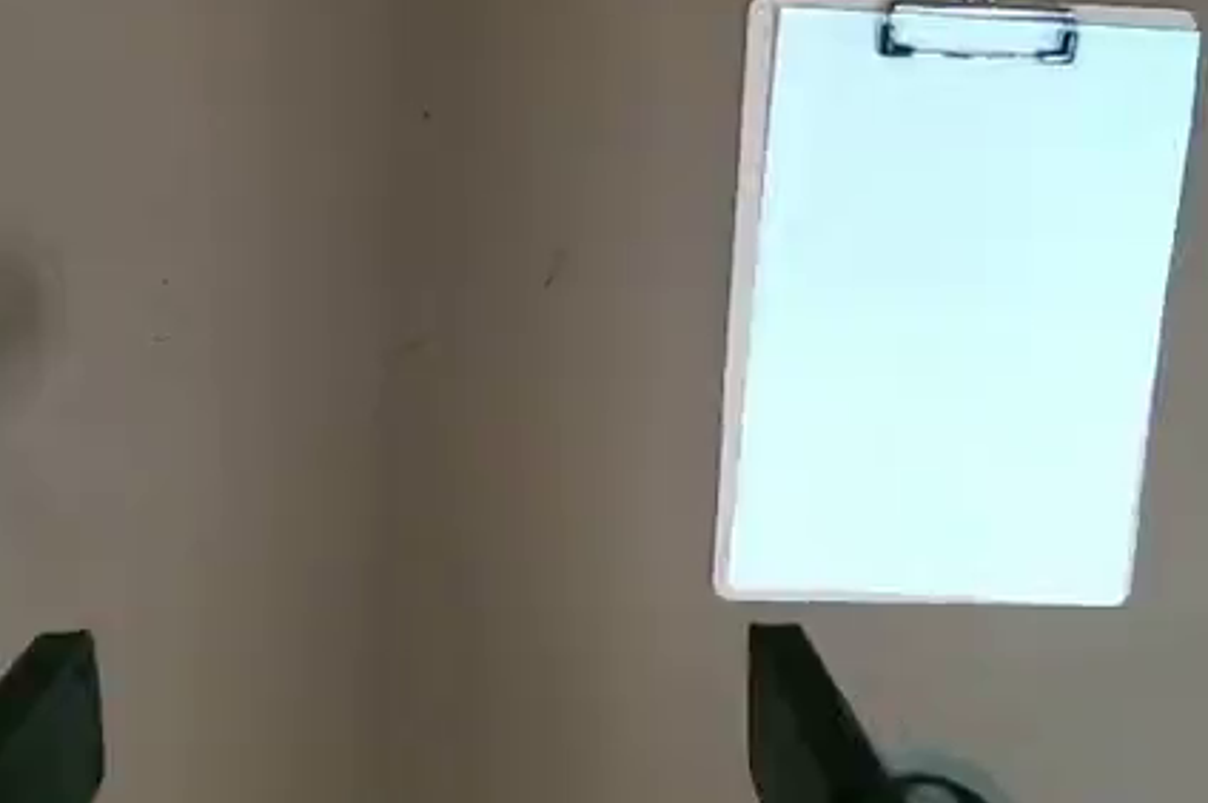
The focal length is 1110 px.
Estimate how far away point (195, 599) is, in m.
0.568
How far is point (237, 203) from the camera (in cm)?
54.4
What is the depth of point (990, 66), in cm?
54.4
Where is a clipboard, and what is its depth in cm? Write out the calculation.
Location: (961, 169)
Edges: (733, 288), (1160, 314)
Apparent size = sqrt((1160 - 733)^2 + (314 - 288)^2) = 428 px
Real size ≈ 22.2 cm
Distance = focal length * real size / apparent size = 1110 * 22.2 / 428 = 57.6 cm
